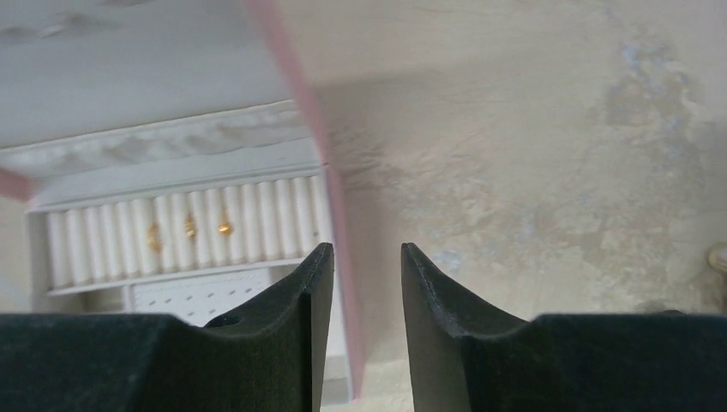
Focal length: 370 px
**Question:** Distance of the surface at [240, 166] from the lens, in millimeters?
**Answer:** 267

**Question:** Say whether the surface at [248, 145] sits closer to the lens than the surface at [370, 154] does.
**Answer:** Yes

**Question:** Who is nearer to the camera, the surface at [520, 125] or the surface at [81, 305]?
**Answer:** surface at [81, 305]

